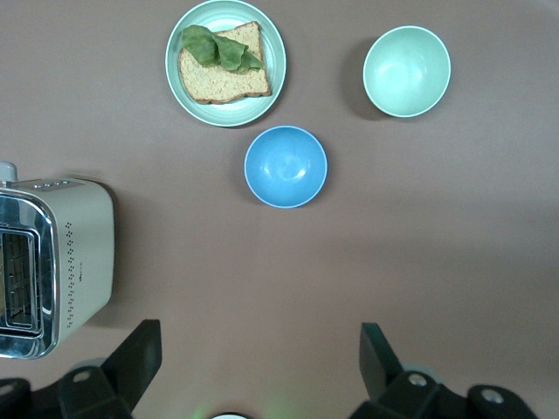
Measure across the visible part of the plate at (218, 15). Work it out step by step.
True size ≈ 19.9 cm
Opposite edges: (165, 63), (286, 63)
Size in the image = 286 − 165 = 121 px
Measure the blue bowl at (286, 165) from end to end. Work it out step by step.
True size ≈ 13.6 cm
Opposite edges: (244, 167), (327, 167)
Size in the image = 327 − 244 = 83 px
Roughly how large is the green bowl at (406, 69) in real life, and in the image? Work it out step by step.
True size ≈ 13.7 cm
Opposite edges: (407, 26), (407, 116)
Size in the image = 116 − 26 = 90 px
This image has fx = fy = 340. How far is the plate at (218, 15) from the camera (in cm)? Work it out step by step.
Depth = focal length × true size ÷ size in the image = 340 × 19.9 ÷ 121 = 55.9 cm
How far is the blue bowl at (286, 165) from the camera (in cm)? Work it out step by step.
Depth = focal length × true size ÷ size in the image = 340 × 13.6 ÷ 83 = 55.7 cm
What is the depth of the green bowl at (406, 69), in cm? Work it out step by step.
Depth = focal length × true size ÷ size in the image = 340 × 13.7 ÷ 90 = 51.8 cm
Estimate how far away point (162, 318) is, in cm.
66.7
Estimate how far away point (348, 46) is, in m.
0.568
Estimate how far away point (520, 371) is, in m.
0.671
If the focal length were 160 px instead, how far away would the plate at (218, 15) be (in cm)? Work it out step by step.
Depth = focal length × true size ÷ size in the image = 160 × 19.9 ÷ 121 = 26.3 cm
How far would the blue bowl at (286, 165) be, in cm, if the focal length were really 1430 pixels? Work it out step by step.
Depth = focal length × true size ÷ size in the image = 1430 × 13.6 ÷ 83 = 234.3 cm
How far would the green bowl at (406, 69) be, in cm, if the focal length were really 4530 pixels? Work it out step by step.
Depth = focal length × true size ÷ size in the image = 4530 × 13.7 ÷ 90 = 689.6 cm
